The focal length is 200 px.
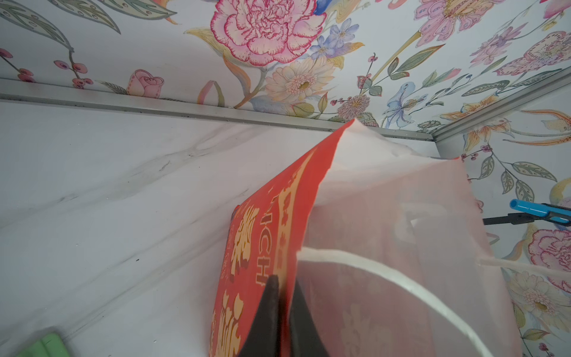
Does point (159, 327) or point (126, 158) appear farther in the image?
point (126, 158)

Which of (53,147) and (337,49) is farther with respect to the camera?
(337,49)

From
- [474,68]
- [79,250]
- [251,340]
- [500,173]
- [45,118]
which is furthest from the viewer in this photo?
[500,173]

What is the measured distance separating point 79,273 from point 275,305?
0.29 metres

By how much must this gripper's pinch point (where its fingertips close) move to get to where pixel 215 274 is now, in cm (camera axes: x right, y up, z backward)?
(-9.9, -8.9, -20.2)

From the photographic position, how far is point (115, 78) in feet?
1.02

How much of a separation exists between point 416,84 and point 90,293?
2.277 ft

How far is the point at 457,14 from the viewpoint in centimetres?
33.0

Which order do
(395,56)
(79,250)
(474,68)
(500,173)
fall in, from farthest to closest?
(500,173) → (474,68) → (395,56) → (79,250)

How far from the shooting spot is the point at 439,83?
0.50 meters

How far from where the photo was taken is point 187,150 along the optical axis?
33.4cm

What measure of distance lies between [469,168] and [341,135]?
2.800 feet

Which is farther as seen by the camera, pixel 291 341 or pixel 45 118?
pixel 45 118

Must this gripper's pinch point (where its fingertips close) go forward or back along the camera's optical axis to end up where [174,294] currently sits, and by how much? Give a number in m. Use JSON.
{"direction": "forward", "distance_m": 0.174}

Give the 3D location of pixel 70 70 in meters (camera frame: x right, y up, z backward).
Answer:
(-0.302, 0.136, -0.284)

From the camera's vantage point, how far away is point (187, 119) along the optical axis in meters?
0.35

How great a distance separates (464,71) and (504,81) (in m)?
0.18

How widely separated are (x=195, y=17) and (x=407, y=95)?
0.51 meters

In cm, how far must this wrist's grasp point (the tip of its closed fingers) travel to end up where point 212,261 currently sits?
24.1

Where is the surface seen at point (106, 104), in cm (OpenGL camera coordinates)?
(-27.6, 10.0, -31.3)

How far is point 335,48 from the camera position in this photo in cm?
34.4

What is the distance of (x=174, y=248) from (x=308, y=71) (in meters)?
0.36

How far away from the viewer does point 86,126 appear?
285 mm

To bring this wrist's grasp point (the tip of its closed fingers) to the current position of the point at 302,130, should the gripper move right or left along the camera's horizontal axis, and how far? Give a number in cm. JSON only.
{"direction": "right", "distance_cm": 4.5}

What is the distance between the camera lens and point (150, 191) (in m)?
0.29

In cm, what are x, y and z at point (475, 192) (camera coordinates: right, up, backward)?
(65.8, -5.9, -68.2)

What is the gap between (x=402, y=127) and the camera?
679 millimetres
